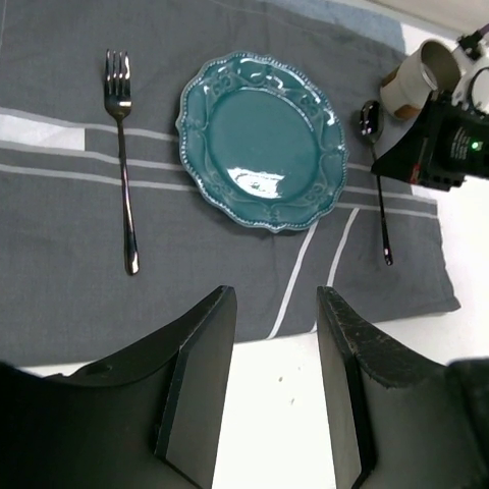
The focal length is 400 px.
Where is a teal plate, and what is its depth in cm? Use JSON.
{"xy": [264, 150], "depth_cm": 44.7}
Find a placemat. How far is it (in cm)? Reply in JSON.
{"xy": [52, 297], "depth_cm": 33.0}
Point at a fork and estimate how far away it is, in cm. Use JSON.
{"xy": [117, 63], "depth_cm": 38.4}
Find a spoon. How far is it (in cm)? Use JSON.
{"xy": [371, 117], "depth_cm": 51.6}
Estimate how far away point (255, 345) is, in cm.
41.2
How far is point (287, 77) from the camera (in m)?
0.467
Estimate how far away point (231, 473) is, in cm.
38.1
